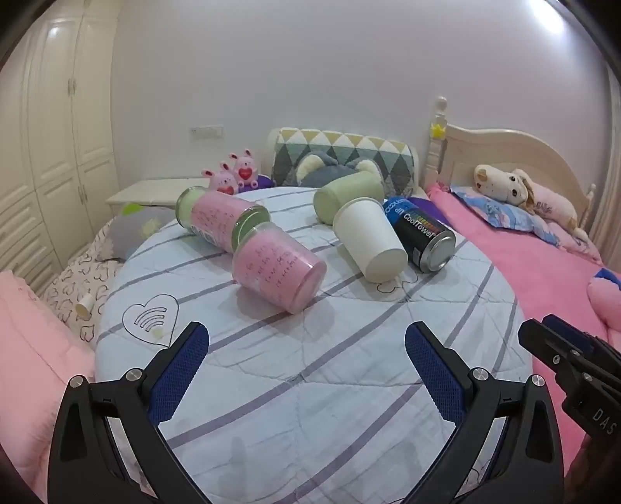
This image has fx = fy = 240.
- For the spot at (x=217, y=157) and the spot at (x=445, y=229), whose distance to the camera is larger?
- the spot at (x=217, y=157)
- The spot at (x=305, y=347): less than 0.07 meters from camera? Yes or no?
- no
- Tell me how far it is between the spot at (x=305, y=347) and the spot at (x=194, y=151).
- 1.489 meters
